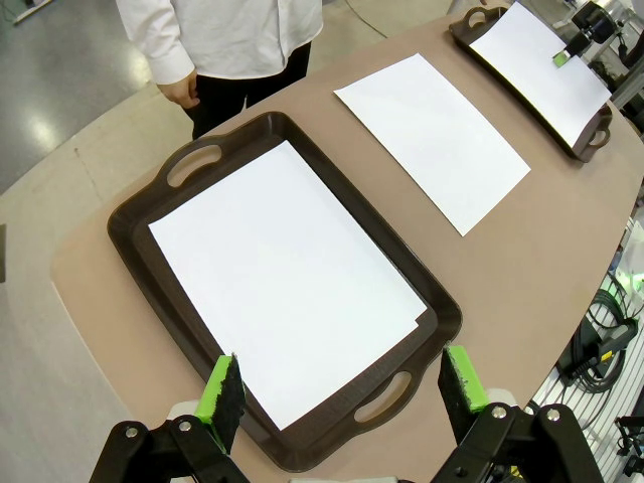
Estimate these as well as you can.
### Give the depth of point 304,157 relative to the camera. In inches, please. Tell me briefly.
About 19.0 in from the camera.

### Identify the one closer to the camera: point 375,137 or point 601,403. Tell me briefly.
Point 375,137 is the nearer one.

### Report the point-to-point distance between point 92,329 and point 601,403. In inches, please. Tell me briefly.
38.1 in or so.

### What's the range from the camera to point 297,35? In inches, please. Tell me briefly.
It's roughly 24.5 in from the lens.

